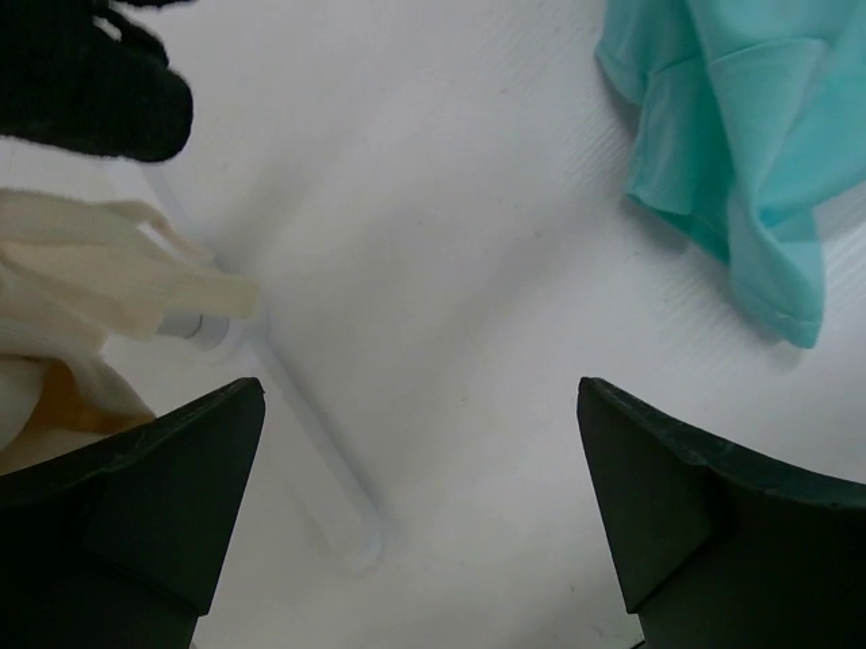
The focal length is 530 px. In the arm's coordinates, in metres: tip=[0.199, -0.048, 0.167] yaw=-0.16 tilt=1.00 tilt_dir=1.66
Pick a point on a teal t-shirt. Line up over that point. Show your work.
Teal t-shirt: at (747, 88)
Where the gripper would land: (531, 377)
Error right in the picture ≈ 0.098 m
Error up in the picture ≈ 0.103 m
Picture right, in the arm's axes = (cos(yaw), sin(yaw)) = (cos(-0.16), sin(-0.16)) = (0.987, -0.159)
Picture up, in the arm's axes = (-sin(yaw), cos(yaw)) = (0.159, 0.987)
Move = error right · picture right + error up · picture up = 0.098 · (0.987, -0.159) + 0.103 · (0.159, 0.987) = (0.113, 0.086) m
New position = tip + move = (0.199, -0.048) + (0.113, 0.086) = (0.312, 0.038) m
Distance to move = √(0.113² + 0.086²) = 0.142 m
Lined up before moving (within 0.02 m)? 0.142 ≥ 0.02, so no
